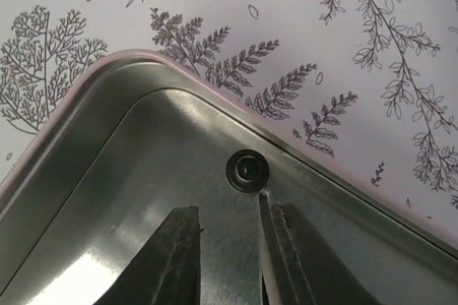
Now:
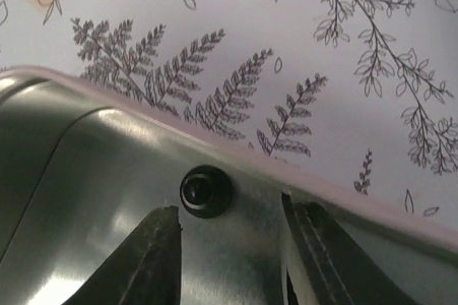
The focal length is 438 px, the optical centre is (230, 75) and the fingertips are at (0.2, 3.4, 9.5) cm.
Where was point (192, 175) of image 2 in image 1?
[243, 155]
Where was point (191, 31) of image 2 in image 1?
[251, 36]
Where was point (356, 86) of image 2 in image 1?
[381, 107]
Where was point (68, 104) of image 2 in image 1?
[149, 81]
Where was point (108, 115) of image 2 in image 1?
[172, 95]
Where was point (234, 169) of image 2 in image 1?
[272, 157]
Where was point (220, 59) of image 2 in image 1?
[272, 64]
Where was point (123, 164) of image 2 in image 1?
[175, 142]
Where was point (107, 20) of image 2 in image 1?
[181, 14]
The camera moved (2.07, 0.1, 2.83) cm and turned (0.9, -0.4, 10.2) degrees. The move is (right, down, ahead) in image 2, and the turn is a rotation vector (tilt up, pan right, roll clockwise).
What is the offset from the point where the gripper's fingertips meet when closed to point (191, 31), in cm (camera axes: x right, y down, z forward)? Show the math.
Match in image 1: (251, 36)
Lens distortion: small
Corrected for the turn = (251, 36) rotated by (-0.9, 0.4, -10.2) degrees = (247, 40)
Disparity in x = 247 - 191 = 56 px
Pixels from centre = 247 - 230 = 17 px
Depth = (focal length * move right - pixels from centre * move ahead) / disparity = (438 * 2.07 - 17 * 2.83) / 56 = (906.66 - 48.11) / 56 = 858.55 / 56 = 15.3 cm
Right of the camera = (x - centre x) * depth / focal length = (191 - 230) * 15.3 / 438 = -1.4 cm
Down from the camera = (y - centre y) * depth / focal length = (31 - 75) * 15.3 / 438 = -1.5 cm
Offset = (right, down, depth) - fingertips = (-1.4, -1.5, 15.3) - (0.2, 3.4, 9.5) = (-1.6, -4.9, 5.8) cm
If I closed now, would that point be between the fingertips? no
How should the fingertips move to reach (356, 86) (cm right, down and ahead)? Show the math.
Match in image 1: (381, 107)
Lens distortion: small
Corrected for the turn = (381, 107) rotated by (-0.9, 0.4, -10.2) degrees = (388, 86)
Disparity in x = 388 - 356 = 32 px
Pixels from centre = 388 - 230 = 158 px
Depth = (focal length * move right - pixels from centre * move ahead) / disparity = (438 * 2.07 - 158 * 2.83) / 32 = (906.66 - 447.14) / 32 = 459.52 / 32 = 14.4 cm
Right of the camera = (x - centre x) * depth / focal length = (356 - 230) * 14.4 / 438 = 4.1 cm
Down from the camera = (y - centre y) * depth / focal length = (86 - 75) * 14.4 / 438 = 0.4 cm
Offset = (right, down, depth) - fingertips = (4.1, 0.4, 14.4) - (0.2, 3.4, 9.5) = (3.9, -3.0, 4.9) cm
If I closed now, would that point be between the fingertips? no
